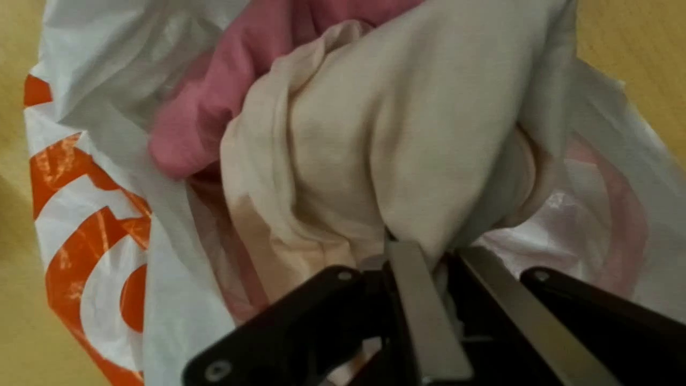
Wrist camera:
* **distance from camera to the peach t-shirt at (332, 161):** 5.4 in
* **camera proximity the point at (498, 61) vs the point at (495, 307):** The point at (495, 307)
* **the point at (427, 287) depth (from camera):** 4.1 in
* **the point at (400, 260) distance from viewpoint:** 4.7 in
